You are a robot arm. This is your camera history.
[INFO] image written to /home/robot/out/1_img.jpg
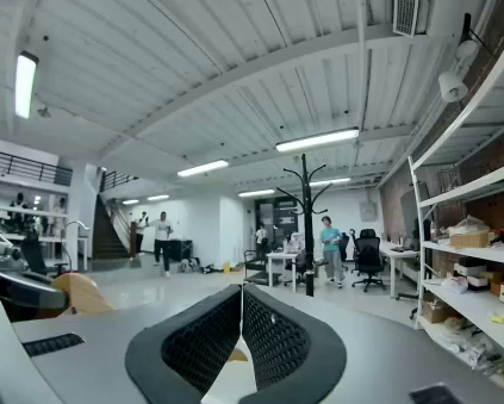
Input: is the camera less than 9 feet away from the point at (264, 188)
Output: no
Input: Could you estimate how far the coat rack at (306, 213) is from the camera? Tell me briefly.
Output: Estimated at 3.7 feet.
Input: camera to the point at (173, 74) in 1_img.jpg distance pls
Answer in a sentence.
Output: I'd say 5.4 feet.
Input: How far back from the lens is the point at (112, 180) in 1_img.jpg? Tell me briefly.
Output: 16.1 feet or so.
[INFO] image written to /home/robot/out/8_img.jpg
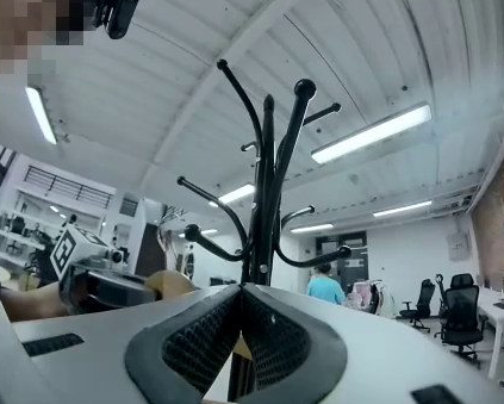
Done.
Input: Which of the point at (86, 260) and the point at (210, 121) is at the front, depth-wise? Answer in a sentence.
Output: The point at (86, 260) is in front.
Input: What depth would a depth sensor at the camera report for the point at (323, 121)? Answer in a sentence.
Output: It's roughly 6.2 feet from the lens.
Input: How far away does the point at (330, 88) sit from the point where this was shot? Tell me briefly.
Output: Close to 4.8 feet.
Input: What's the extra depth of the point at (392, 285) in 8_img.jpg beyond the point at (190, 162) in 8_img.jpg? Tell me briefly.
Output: Something like 3.5 feet.
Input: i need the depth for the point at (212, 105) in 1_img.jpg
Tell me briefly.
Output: Maybe 7.4 feet.
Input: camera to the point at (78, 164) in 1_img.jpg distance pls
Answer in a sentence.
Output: That's 9.0 feet.
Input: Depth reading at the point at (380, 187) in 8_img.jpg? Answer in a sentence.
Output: The camera is 10.4 feet from the point at (380, 187) in 8_img.jpg.
